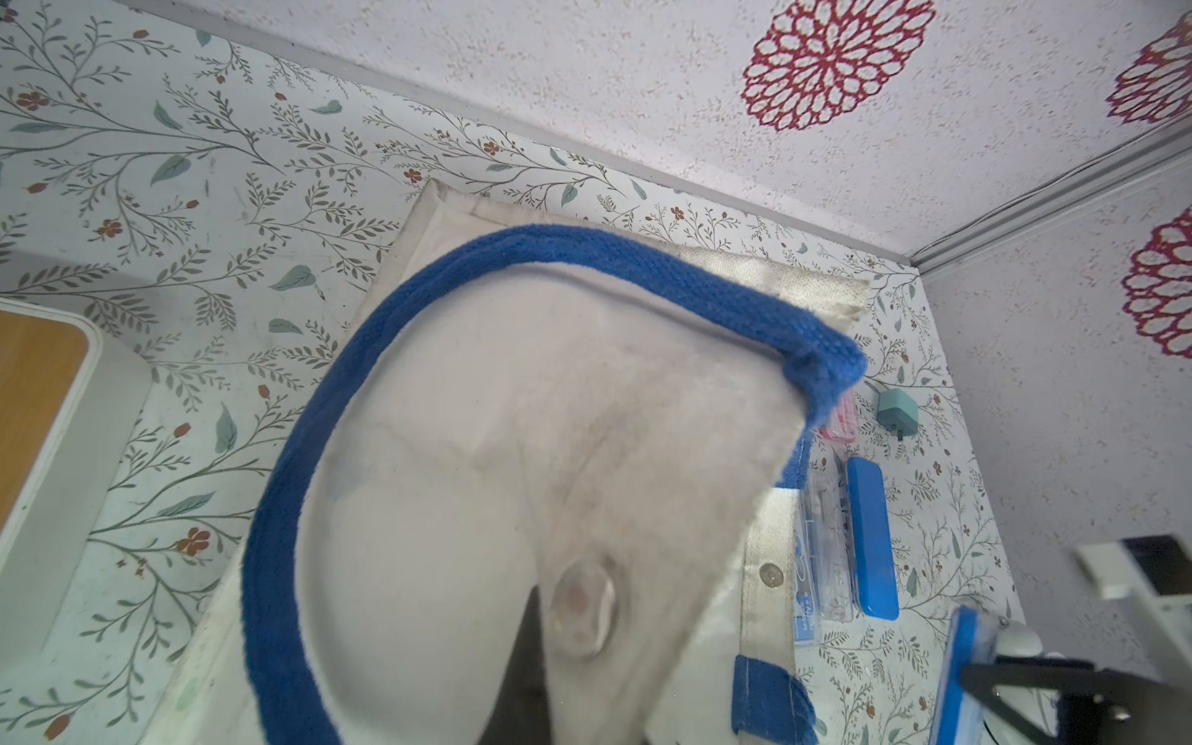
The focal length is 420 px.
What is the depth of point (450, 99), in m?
0.442
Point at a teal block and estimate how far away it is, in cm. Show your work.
Position in the image: (898, 413)
Edge pixels: (897, 388), (897, 436)
Size in the image = 436 - 388 = 48 px
Actual size ~ 5.8 cm
Depth = focal length * actual size / size in the image = 420 * 5.8 / 48 = 50.8 cm
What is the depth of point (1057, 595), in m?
0.577
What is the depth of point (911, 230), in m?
0.681
